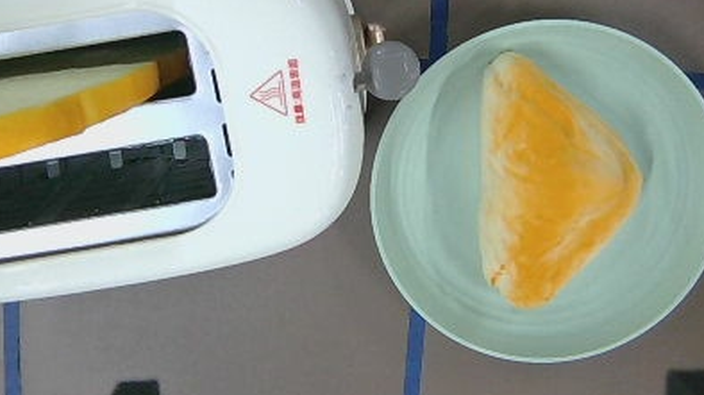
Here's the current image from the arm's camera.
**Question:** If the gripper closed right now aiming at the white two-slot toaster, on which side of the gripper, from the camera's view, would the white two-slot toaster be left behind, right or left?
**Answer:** Left.

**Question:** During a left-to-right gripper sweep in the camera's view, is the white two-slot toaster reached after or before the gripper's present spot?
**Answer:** Before.

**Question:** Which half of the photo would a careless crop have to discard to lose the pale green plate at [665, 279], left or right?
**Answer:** Right.

